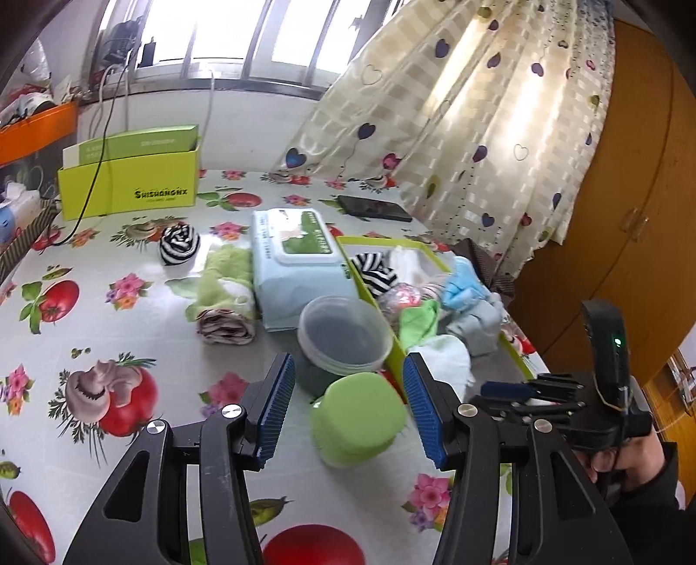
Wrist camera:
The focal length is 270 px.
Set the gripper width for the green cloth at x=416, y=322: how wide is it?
43 millimetres

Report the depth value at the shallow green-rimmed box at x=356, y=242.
356 millimetres

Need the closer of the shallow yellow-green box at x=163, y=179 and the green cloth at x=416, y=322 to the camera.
The green cloth

